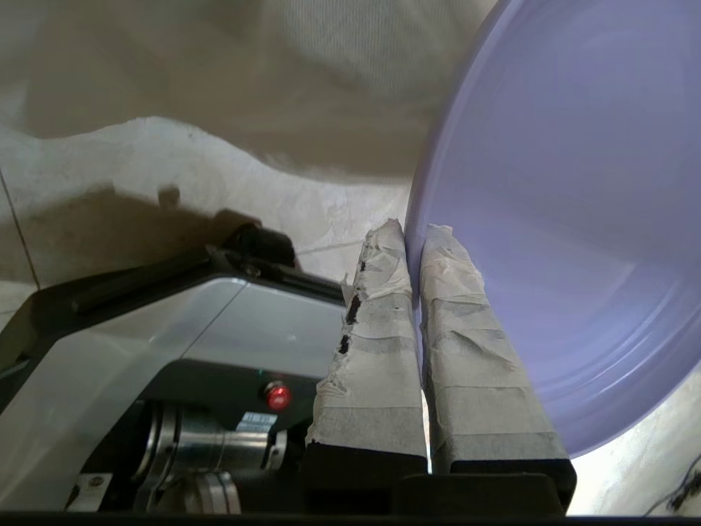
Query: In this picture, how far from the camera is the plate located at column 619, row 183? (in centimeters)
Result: It's roughly 17.4 centimeters from the lens.
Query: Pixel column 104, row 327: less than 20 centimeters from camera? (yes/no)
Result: No
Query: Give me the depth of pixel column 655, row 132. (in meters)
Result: Roughly 0.170 meters from the viewpoint.
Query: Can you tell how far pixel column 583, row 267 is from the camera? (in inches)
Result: I'd say 7.2 inches.
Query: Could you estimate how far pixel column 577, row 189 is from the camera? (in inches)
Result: Looks like 6.6 inches.
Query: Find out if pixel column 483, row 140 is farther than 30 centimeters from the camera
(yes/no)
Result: No
